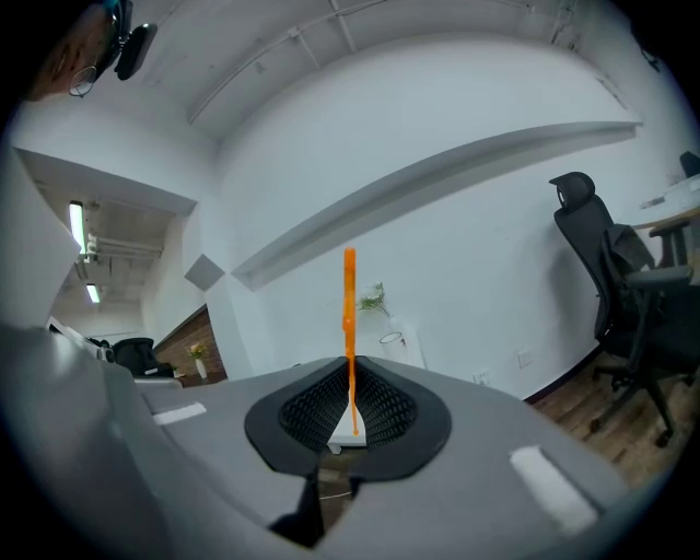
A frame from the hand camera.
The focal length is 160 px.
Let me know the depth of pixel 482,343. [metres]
0.652 metres from the camera.
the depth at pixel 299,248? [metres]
The camera is 1.000 metres from pixel 299,248.
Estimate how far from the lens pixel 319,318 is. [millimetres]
Its depth is about 938 millimetres.
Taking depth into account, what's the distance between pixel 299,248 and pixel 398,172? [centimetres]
My estimate is 70.6 centimetres.
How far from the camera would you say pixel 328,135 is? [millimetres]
It's 793 millimetres away.
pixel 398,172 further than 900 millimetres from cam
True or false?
False.
